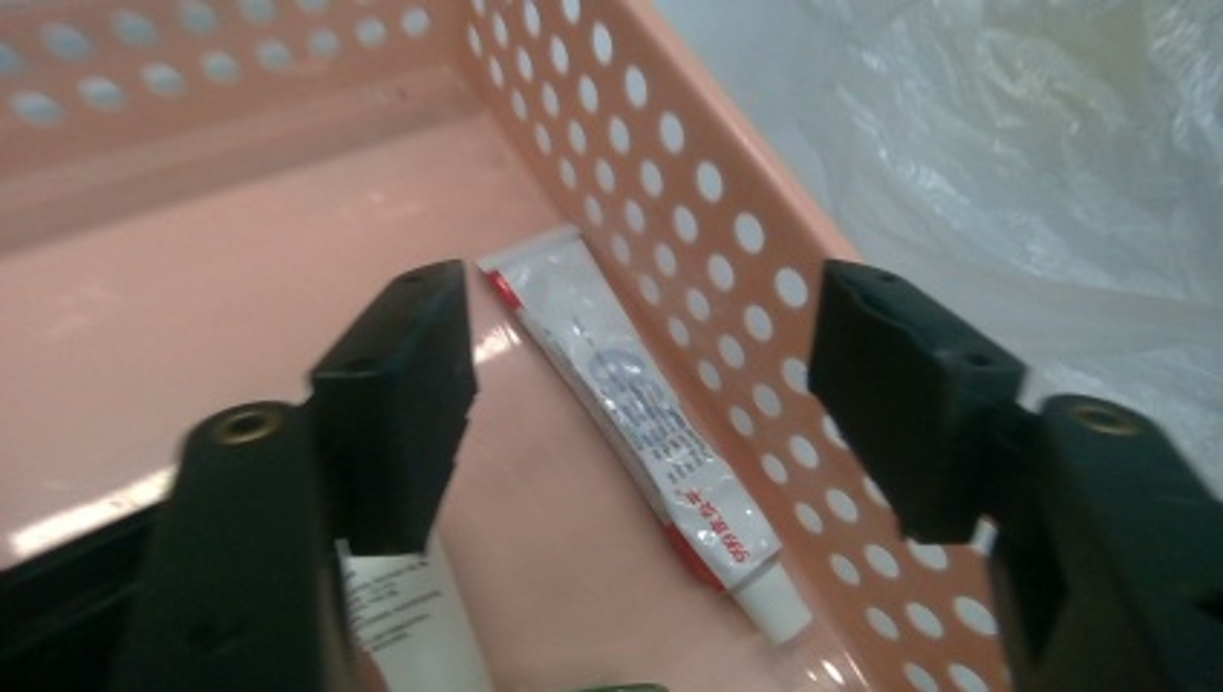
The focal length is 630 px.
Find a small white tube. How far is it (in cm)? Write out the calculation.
Pixel: (644, 419)
Edge pixels: (523, 242), (795, 632)
Apparent span = √((795 − 523)² + (632 − 242)²) = 475 px
Actual span ≈ 13.1 cm
Distance = focal length × actual span / apparent span = 630 × 13.1 / 475 = 17.4 cm
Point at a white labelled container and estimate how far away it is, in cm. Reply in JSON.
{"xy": [411, 612], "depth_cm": 13.0}
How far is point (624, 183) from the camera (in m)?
0.17
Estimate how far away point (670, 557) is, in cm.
16.9
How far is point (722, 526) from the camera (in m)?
0.16
